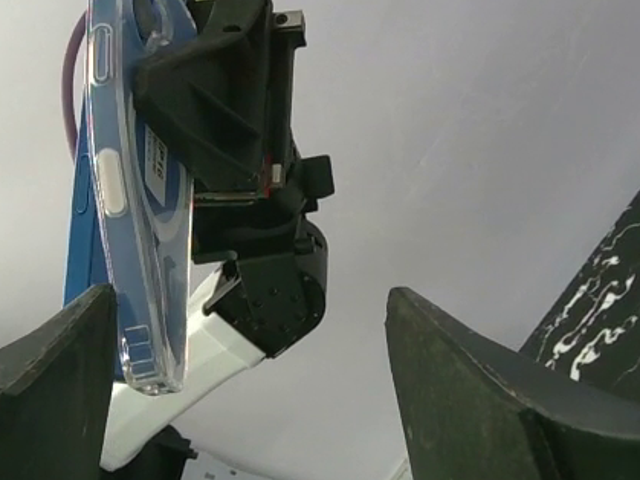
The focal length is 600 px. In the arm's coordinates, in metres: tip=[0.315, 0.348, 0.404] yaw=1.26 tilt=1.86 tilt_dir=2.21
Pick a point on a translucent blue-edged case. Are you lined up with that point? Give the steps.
Translucent blue-edged case: pixel (130, 228)
Going straight down, the gripper lands: right of the picture
Error right in the picture ~ -0.007 m
Error up in the picture ~ 0.028 m
Picture right, in the arm's axes = (cos(yaw), sin(yaw)) = (cos(1.26), sin(1.26)) = (0.306, 0.952)
Picture up, in the arm's axes = (-sin(yaw), cos(yaw)) = (-0.952, 0.306)
Move = error right * picture right + error up * picture up = -0.007 * (0.306, 0.952) + 0.028 * (-0.952, 0.306) = (-0.029, 0.002) m
Target = tip + move = (0.315, 0.348) + (-0.029, 0.002) = (0.286, 0.350) m
Length of the move = sqrt((-0.029)**2 + 0.002**2) = 0.029 m
Lined up (within 0.02 m)? 0.029 >= 0.02, so no
